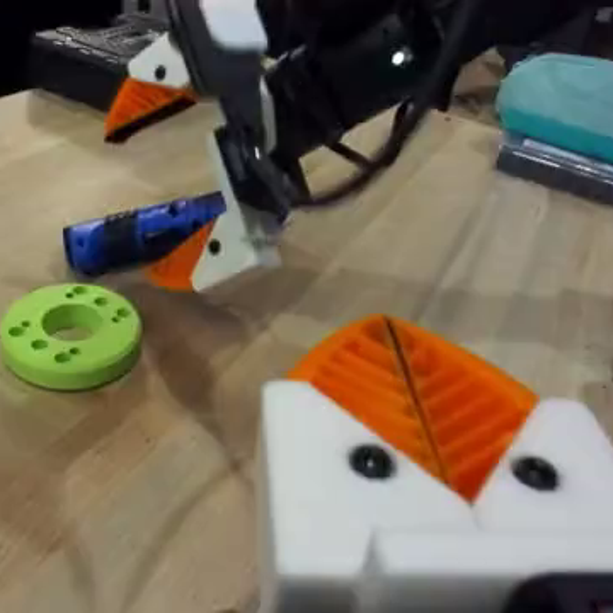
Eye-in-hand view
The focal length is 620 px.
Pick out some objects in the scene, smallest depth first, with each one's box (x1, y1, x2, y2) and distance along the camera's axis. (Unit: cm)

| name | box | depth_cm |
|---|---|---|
| green round disc | [0, 284, 141, 390] | 41.4 |
| blue tool | [63, 192, 225, 278] | 47.3 |

